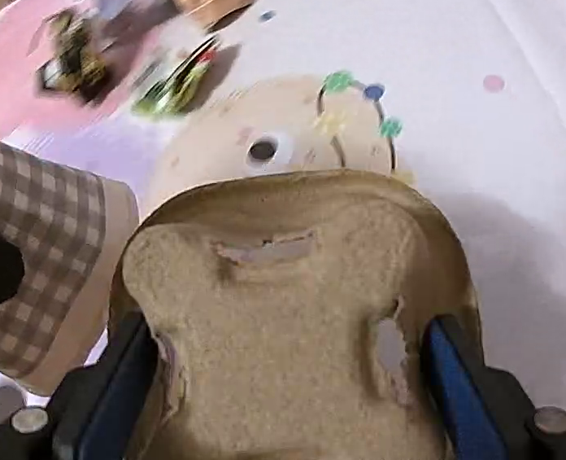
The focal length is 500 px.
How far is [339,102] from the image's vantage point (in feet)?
0.899

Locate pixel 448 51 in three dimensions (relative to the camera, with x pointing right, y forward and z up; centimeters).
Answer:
(9.6, 26.3, 10.2)

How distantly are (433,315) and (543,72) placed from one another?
0.661ft

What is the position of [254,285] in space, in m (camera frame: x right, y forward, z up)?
(-0.005, 0.092, -0.010)

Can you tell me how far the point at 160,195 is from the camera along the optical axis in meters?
0.291

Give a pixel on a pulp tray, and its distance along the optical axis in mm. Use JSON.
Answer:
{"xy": [289, 363], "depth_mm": 88}

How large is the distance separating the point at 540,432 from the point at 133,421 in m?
0.076

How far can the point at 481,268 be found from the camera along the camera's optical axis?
20.4cm

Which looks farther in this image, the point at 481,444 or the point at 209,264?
the point at 209,264

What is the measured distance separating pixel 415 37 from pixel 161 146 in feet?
0.570

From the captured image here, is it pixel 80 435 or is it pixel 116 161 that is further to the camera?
pixel 116 161

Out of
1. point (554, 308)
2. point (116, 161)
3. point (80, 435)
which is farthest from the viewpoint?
point (116, 161)

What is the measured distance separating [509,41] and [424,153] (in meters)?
0.092

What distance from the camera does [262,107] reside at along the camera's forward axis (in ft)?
0.966

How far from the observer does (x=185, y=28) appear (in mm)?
367

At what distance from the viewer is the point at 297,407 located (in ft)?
0.281

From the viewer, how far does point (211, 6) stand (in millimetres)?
330

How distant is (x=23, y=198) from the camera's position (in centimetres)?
11.9
